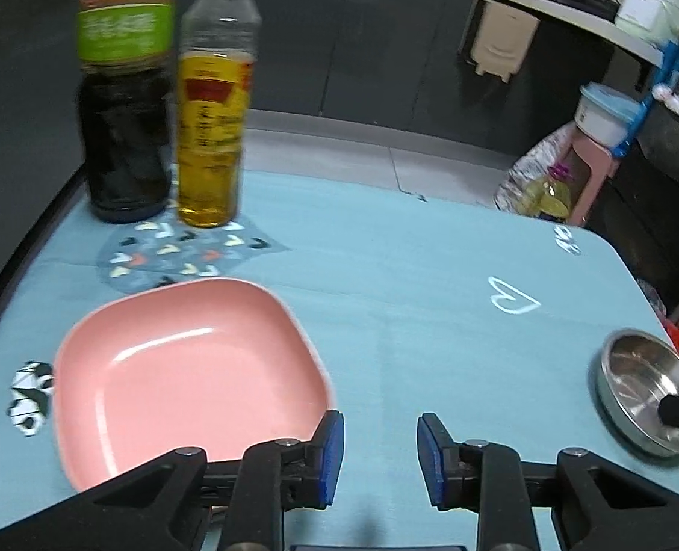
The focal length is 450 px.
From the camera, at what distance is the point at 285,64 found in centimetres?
149.8

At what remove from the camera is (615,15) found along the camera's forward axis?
1038mm

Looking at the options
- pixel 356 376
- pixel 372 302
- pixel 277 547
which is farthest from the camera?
pixel 372 302

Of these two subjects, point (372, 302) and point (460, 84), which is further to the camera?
point (460, 84)

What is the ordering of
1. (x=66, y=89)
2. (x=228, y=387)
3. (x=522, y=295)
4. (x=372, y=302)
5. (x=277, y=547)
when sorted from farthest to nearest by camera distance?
(x=66, y=89), (x=522, y=295), (x=372, y=302), (x=228, y=387), (x=277, y=547)

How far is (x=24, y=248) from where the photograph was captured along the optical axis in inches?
17.91

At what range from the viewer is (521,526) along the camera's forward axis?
6.1 centimetres

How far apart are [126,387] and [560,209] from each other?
123.9 cm

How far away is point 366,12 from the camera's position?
4.501ft

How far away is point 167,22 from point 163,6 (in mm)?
15

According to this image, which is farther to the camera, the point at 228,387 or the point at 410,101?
the point at 410,101

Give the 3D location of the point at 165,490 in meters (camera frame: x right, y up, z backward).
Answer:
(-0.034, -0.040, -0.074)

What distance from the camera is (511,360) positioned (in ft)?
1.016

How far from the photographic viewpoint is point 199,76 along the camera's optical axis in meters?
0.283

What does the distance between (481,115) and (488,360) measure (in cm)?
153.4

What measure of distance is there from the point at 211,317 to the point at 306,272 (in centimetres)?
9.6

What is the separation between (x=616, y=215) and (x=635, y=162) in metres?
0.161

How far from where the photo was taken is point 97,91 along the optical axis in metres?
0.280

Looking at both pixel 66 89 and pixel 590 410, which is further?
pixel 66 89

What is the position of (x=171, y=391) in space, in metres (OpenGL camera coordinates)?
(-0.095, -0.063, -0.235)

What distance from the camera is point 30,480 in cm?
18.2

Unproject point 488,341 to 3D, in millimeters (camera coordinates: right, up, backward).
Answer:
(111, -48, -321)

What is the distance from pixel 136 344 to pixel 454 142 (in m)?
1.663
